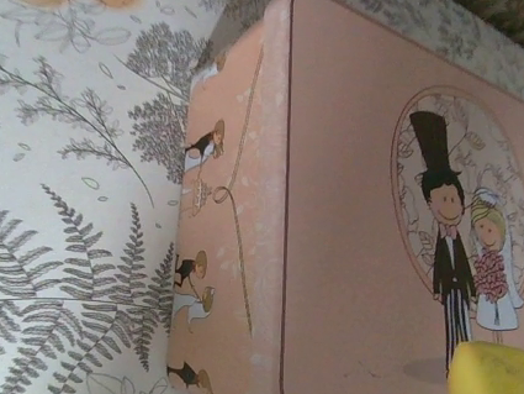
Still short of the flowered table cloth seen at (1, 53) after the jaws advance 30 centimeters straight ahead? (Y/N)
N

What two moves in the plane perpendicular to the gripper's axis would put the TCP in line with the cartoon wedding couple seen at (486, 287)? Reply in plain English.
To center the cartoon wedding couple seen at (486, 287) on the tool axis, the gripper moves 13.6 centimeters right and 6.7 centimeters down.

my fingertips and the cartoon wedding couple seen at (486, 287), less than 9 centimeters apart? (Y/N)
N

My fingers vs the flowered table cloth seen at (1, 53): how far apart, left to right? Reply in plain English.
Taken left-right from the claw, the flowered table cloth seen at (1, 53) is located 9.3 centimeters left.

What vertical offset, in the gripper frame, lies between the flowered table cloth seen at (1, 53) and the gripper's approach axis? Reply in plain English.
In the wrist view, the vertical jog that puts the tool tip in line with the flowered table cloth seen at (1, 53) is 3.5 centimeters up.

